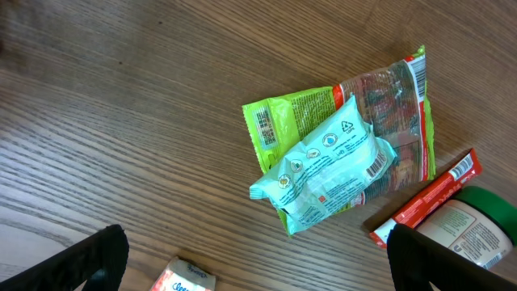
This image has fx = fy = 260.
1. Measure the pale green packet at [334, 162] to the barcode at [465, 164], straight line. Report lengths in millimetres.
181
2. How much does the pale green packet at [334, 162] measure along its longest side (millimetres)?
106
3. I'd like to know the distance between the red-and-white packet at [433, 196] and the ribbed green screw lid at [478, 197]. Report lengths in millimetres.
42
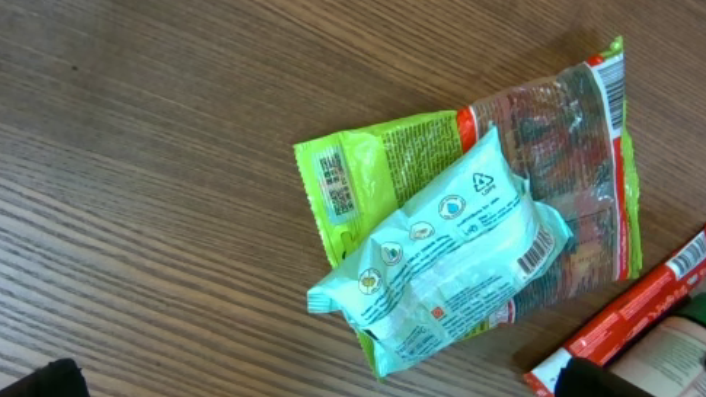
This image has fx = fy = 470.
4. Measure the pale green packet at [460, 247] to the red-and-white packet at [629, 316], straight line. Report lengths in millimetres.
147
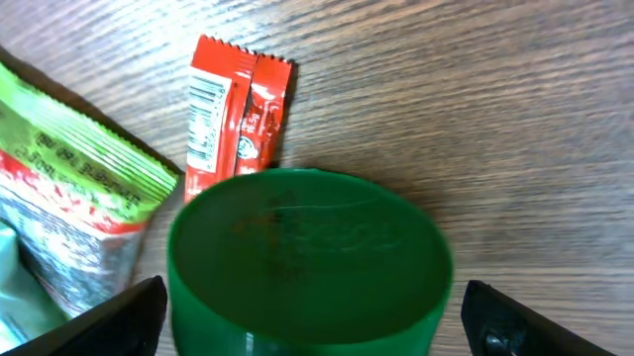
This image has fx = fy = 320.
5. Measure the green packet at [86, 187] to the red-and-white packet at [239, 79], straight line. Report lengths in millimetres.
78
